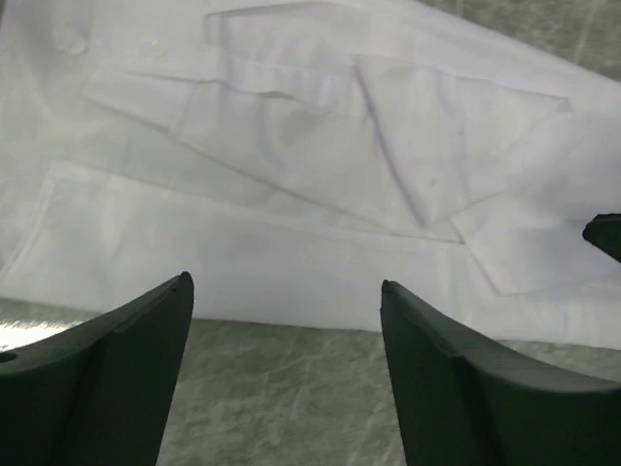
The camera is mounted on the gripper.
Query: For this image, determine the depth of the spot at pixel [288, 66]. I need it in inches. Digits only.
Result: 11.7
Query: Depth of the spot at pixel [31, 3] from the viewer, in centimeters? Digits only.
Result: 23.6
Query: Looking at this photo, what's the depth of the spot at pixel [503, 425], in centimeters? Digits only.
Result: 6.2
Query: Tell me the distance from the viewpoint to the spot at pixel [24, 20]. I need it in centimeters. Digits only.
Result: 23.6
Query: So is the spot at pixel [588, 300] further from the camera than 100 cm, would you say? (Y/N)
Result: N.
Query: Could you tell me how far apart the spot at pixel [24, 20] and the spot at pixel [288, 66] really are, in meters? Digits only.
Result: 0.161
